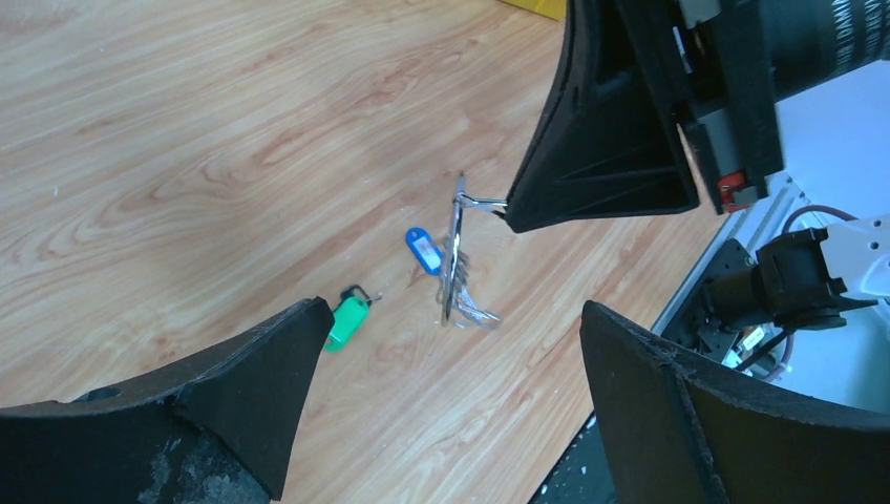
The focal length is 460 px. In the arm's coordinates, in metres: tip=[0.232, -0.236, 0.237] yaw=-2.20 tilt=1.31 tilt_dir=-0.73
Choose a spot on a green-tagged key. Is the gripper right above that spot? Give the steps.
Green-tagged key: at (351, 314)
Going straight down, the gripper lands at: (345, 387)
Error right in the picture ≈ -0.002 m
Error up in the picture ≈ 0.055 m
Picture right, in the arm's axes = (cos(yaw), sin(yaw)) = (cos(-2.20), sin(-2.20)) = (-0.589, -0.808)
Picture up, in the arm's axes = (-sin(yaw), cos(yaw)) = (0.808, -0.589)
Move = error right × picture right + error up × picture up = -0.002 × (-0.589, -0.808) + 0.055 × (0.808, -0.589) = (0.046, -0.031) m
Target = tip + move = (0.232, -0.236) + (0.046, -0.031) = (0.278, -0.267) m
Distance to move = √(0.046² + (-0.031)²) = 0.055 m
Lined up (within 0.02 m)? 0.055 ≥ 0.02, so no
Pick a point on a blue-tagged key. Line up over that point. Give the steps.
Blue-tagged key: at (418, 240)
Going straight down, the gripper lands at: (345, 387)
Error right in the picture ≈ 0.052 m
Error up in the picture ≈ 0.129 m
Picture right, in the arm's axes = (cos(yaw), sin(yaw)) = (cos(-2.20), sin(-2.20)) = (-0.589, -0.808)
Picture up, in the arm's axes = (-sin(yaw), cos(yaw)) = (0.808, -0.589)
Move = error right × picture right + error up × picture up = 0.052 × (-0.589, -0.808) + 0.129 × (0.808, -0.589) = (0.074, -0.118) m
Target = tip + move = (0.232, -0.236) + (0.074, -0.118) = (0.306, -0.354) m
Distance to move = √(0.074² + (-0.118)²) = 0.139 m
Lined up to begin with (within 0.02 m)? 0.139 ≥ 0.02, so no
